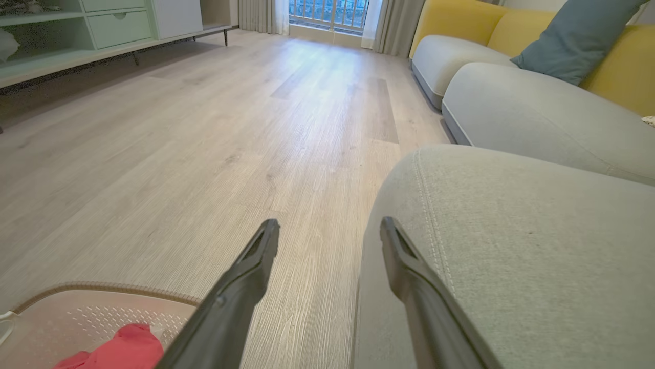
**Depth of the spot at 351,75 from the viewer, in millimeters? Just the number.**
2096

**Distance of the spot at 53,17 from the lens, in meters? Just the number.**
0.912

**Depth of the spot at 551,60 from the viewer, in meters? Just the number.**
1.233

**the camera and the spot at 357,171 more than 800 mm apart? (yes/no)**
yes

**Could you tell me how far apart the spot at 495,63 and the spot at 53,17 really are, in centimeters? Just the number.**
205.4

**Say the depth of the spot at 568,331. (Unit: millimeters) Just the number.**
164

